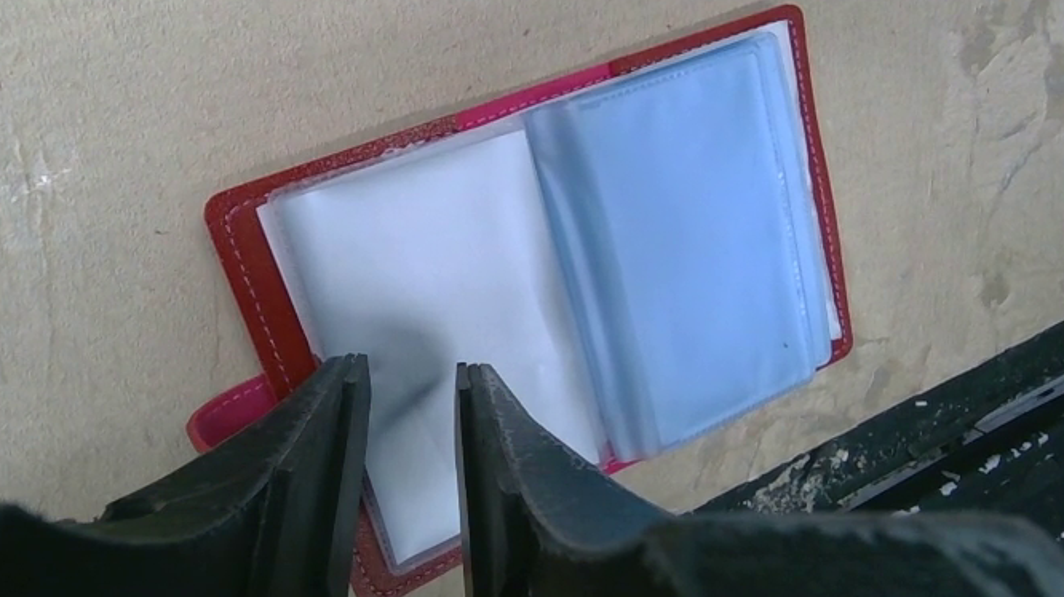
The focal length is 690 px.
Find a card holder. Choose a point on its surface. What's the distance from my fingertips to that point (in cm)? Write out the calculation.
Where the fingertips would meet: at (409, 376), depth ≈ 14.8 cm
Card holder: at (574, 237), depth ≈ 16.3 cm
Ahead = object depth - fingertip depth = 16.3 - 14.8 = 1.5 cm
Right of the fingertips ≈ 3.8 cm
Down from the fingertips ≈ -3.0 cm
Total distance = √(ahead² + right² + down²) = √(1.5² + 3.8² + (-3.0)²) = 5.1 cm
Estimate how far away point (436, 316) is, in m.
0.157
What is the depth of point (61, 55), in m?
0.132
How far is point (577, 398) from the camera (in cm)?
17.2
